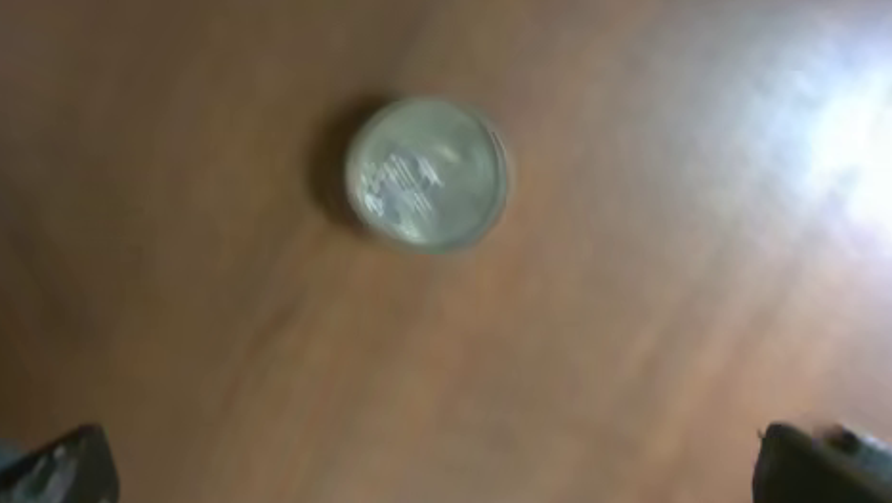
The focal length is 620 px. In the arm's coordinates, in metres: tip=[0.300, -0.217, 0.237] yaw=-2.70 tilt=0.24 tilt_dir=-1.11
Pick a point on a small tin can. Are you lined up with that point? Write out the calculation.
Small tin can: pixel (426, 153)
Going straight down, the gripper lands at: (444, 219)
Error right in the picture ≈ -0.009 m
Error up in the picture ≈ 0.032 m
Picture right, in the arm's axes = (cos(yaw), sin(yaw)) = (cos(-2.70), sin(-2.70)) = (-0.904, -0.427)
Picture up, in the arm's axes = (-sin(yaw), cos(yaw)) = (0.427, -0.904)
Move = error right × picture right + error up × picture up = -0.009 × (-0.904, -0.427) + 0.032 × (0.427, -0.904) = (0.022, -0.025) m
Target = tip + move = (0.300, -0.217) + (0.022, -0.025) = (0.322, -0.242) m
Distance to move = √(0.022² + (-0.025)²) = 0.033 m
Lined up (within 0.02 m)? 0.033 ≥ 0.02, so no
